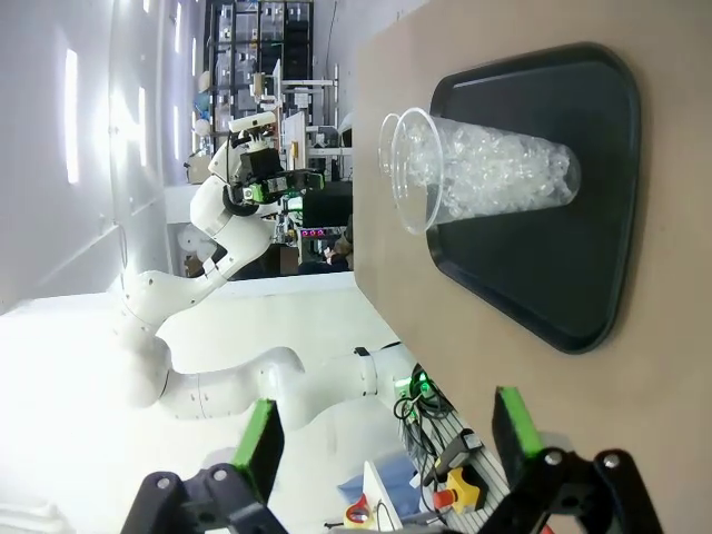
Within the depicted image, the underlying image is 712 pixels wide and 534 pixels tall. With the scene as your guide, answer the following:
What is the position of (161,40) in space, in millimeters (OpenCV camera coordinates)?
(-2495, -3201, 4366)

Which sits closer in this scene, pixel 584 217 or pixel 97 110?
pixel 584 217

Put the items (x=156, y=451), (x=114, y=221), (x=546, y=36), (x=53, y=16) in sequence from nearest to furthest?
(x=546, y=36) → (x=156, y=451) → (x=53, y=16) → (x=114, y=221)

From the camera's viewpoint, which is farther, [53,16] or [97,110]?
[97,110]

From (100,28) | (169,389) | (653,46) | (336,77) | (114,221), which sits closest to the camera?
(653,46)

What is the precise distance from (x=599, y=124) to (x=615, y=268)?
12.2cm

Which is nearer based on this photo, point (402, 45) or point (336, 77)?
point (402, 45)

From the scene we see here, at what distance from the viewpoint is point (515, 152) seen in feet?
0.91

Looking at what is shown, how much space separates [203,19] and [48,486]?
22.078 feet

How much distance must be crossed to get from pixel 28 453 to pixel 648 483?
1.81 meters

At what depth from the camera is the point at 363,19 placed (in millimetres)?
3882

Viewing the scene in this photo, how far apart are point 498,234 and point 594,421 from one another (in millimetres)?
249

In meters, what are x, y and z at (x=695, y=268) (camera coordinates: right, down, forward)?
(0.234, -0.008, 0.201)

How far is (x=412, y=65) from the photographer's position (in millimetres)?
671

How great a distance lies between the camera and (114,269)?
400.5cm

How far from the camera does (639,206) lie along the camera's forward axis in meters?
0.25

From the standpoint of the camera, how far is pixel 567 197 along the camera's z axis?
30.4 centimetres

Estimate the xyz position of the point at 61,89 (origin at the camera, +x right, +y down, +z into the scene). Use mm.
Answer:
(-2570, -1707, 2696)

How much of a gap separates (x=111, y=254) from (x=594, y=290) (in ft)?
15.13

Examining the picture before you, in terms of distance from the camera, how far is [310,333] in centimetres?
144.2

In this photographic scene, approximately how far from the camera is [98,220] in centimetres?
362.9

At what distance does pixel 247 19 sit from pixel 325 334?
5.64m

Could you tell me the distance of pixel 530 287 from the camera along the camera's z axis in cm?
41.5
